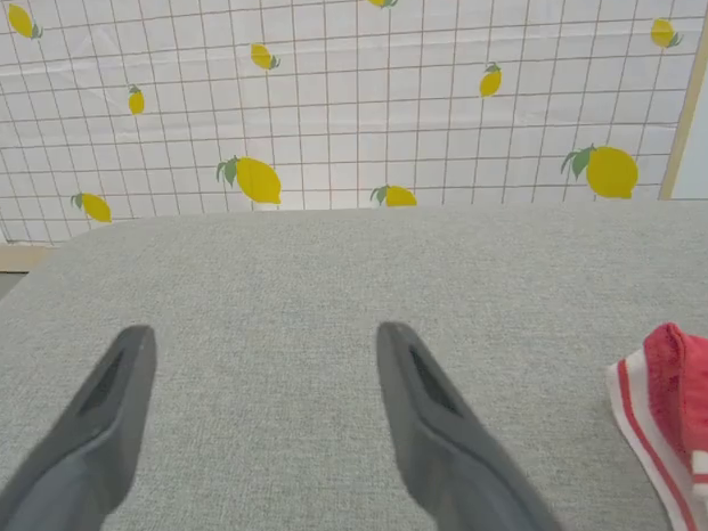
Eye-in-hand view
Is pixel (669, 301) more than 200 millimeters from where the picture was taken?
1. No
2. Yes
2
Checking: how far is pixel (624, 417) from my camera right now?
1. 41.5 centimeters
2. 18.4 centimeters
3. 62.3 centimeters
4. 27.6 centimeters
4
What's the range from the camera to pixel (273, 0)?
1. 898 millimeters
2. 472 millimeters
1
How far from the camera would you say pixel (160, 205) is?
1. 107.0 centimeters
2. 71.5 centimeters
1
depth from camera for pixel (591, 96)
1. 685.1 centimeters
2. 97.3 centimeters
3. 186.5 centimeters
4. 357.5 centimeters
2
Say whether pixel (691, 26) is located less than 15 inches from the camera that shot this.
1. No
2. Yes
1
